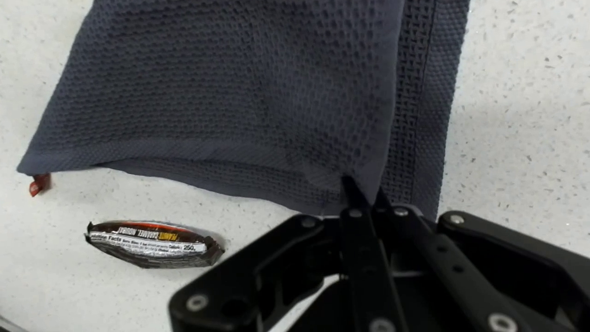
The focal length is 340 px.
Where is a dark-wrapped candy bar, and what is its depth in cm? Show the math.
Location: (152, 245)
Endpoints: (153, 268), (155, 221)
Span in pixels = sqrt((155 - 153)**2 + (268 - 221)**2) = 47 px
True span ~ 3.8 cm
Distance = focal length * true span / span in pixels = 340 * 3.8 / 47 = 27.5 cm
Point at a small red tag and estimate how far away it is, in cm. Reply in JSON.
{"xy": [40, 185], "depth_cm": 31.7}
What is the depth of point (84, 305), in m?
0.379
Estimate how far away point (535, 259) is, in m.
0.098
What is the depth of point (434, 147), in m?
0.206
